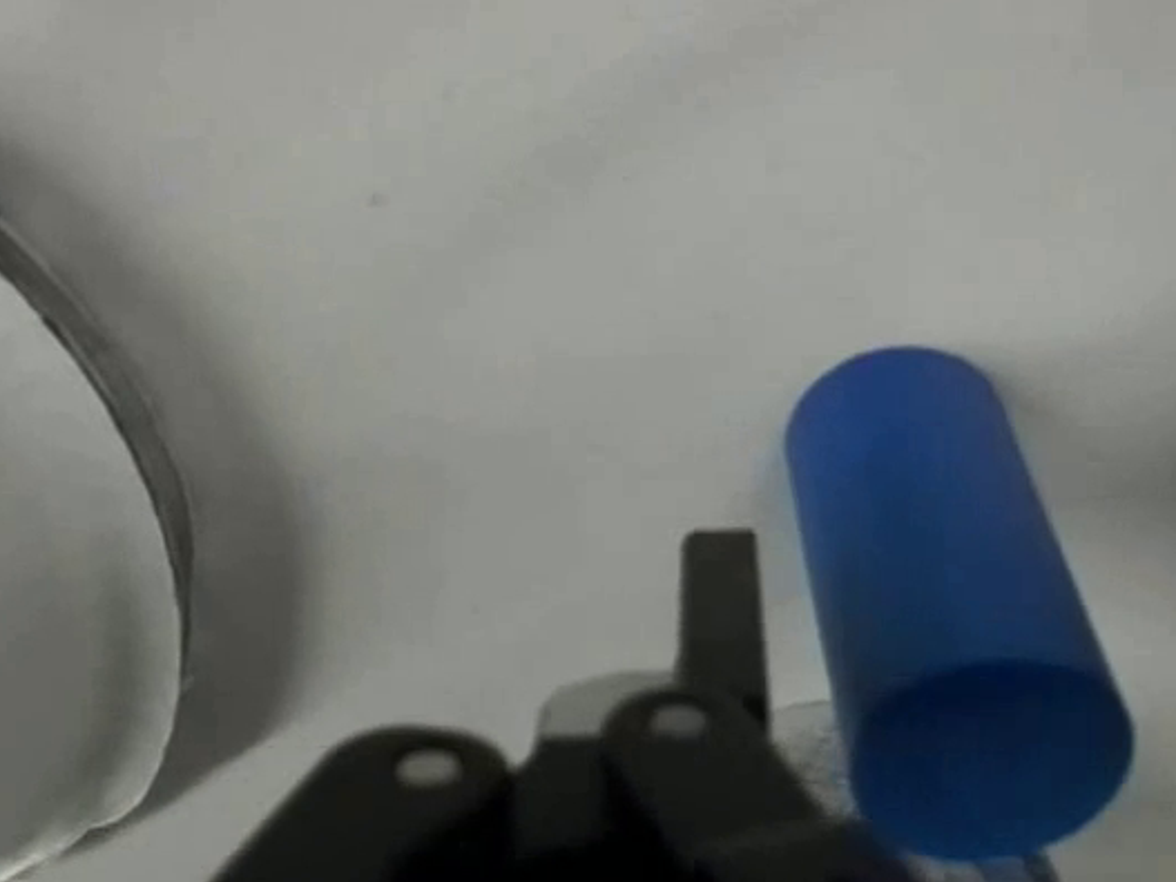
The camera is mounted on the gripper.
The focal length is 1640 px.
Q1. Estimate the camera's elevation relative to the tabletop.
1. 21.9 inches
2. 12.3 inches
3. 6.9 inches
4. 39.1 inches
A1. 3.

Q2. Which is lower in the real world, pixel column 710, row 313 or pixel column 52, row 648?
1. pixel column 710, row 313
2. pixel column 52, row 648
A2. 1.

